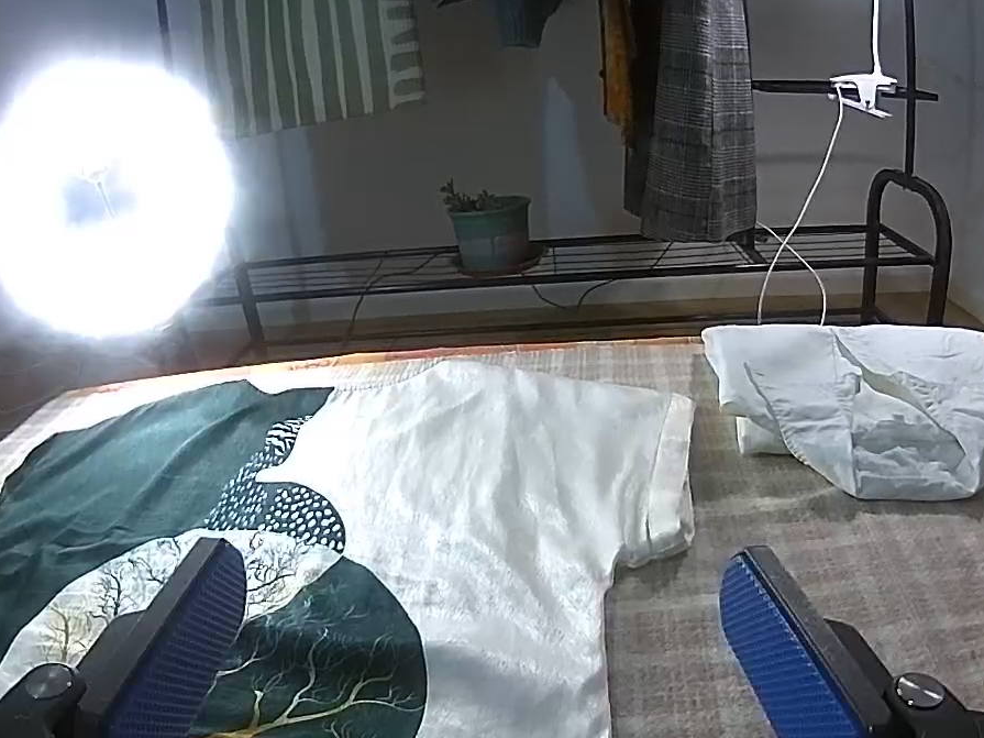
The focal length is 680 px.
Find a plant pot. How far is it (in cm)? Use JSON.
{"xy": [493, 237], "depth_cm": 116.9}
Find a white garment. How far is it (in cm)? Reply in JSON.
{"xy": [889, 410], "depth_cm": 43.7}
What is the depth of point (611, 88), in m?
1.028
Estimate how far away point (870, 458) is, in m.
0.399
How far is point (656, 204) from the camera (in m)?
0.950
